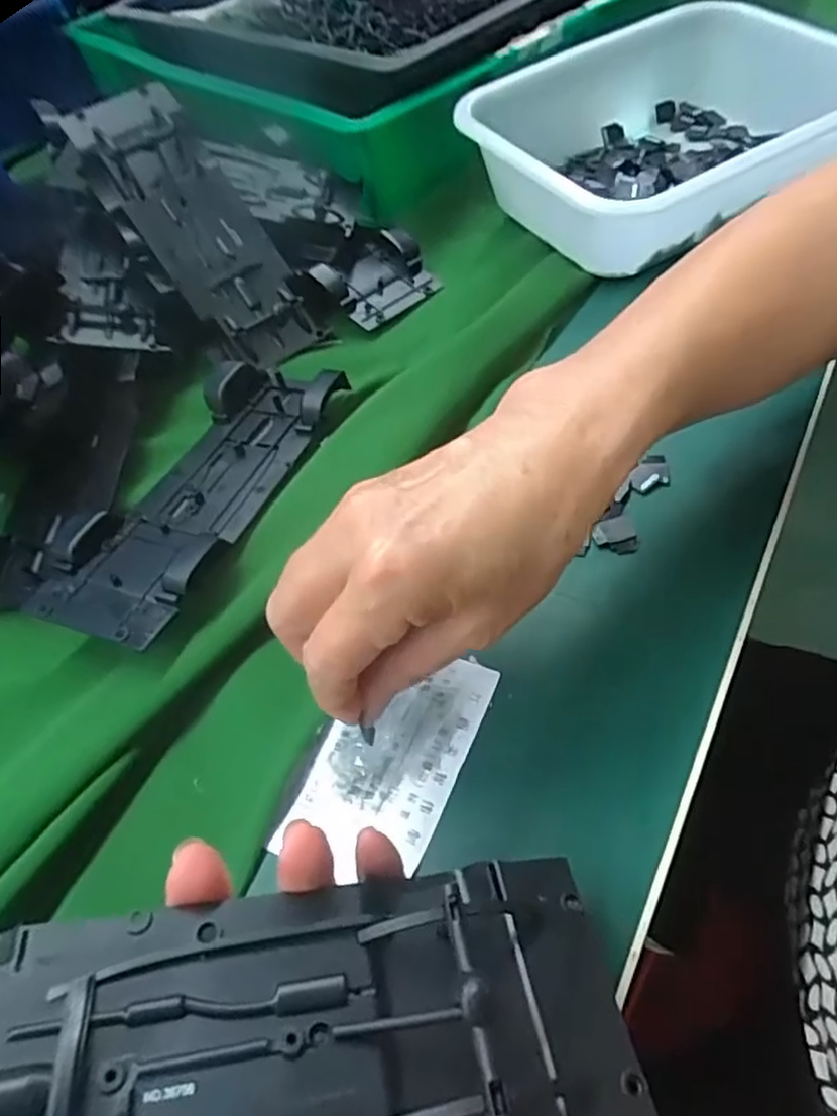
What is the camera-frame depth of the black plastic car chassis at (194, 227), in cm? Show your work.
Opposite edges: (97, 102), (278, 366)
True size across the line of sight ≈ 20.2 cm
Apparent size = √((278 − 97)² + (366 − 102)²) = 320 px
Focal length ≈ 650 px
Distance = focal length × true size ÷ apparent size = 650 × 20.2 ÷ 320 = 41.0 cm
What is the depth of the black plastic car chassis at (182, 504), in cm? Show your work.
Opposite edges: (329, 370), (103, 639)
True size across the line of sight ≈ 18.0 cm
Apparent size = √((329 − 103)² + (639 − 370)²) = 351 px
Distance = focal length × true size ÷ apparent size = 650 × 18.0 ÷ 351 = 33.3 cm
